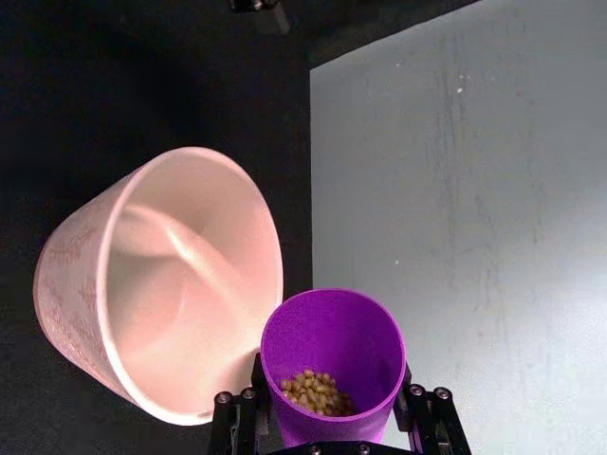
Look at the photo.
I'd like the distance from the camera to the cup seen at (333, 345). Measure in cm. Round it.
17
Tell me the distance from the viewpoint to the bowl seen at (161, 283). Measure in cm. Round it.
24
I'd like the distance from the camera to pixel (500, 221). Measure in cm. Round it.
64
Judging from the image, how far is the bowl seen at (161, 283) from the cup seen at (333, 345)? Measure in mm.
128
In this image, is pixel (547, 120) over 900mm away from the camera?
No
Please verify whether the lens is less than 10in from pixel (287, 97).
No
